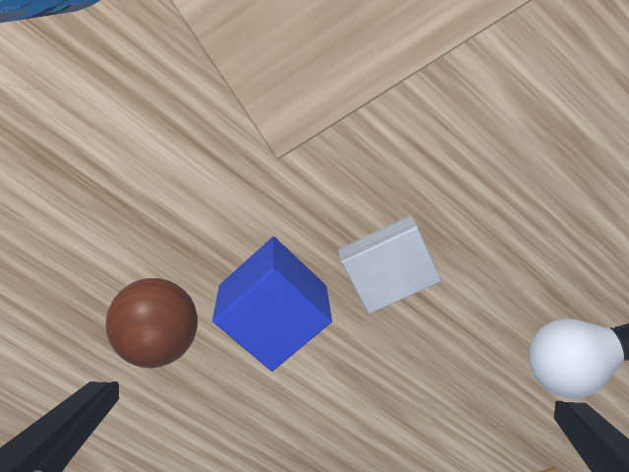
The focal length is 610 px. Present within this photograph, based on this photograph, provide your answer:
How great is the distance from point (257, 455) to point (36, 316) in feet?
0.446

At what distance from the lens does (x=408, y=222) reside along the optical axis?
27.6 cm

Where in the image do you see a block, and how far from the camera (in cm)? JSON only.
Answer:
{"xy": [389, 265], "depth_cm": 27.4}

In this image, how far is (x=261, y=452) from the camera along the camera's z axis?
331mm

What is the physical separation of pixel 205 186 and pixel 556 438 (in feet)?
0.773

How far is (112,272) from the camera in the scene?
28.5cm

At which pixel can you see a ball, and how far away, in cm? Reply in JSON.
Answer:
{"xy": [151, 323], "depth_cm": 25.4}

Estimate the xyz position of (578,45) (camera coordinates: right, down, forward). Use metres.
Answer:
(0.111, -0.080, 0.257)

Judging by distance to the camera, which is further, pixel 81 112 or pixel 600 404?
pixel 600 404

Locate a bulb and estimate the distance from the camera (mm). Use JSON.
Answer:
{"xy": [577, 356], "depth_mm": 277}

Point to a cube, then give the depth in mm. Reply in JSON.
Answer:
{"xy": [272, 305], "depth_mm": 255}

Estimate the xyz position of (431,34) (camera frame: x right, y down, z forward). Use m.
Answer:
(0.037, -0.063, 0.193)

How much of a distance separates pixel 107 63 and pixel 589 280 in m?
0.244

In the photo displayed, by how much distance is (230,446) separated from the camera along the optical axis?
1.076 feet

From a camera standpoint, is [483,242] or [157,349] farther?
[483,242]

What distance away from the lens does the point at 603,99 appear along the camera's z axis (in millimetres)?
266

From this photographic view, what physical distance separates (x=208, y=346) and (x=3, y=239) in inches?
4.19

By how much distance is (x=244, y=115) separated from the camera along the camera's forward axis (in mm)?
260

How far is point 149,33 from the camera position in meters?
0.246

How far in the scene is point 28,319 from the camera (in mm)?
292

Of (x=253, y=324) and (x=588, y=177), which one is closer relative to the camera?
(x=253, y=324)
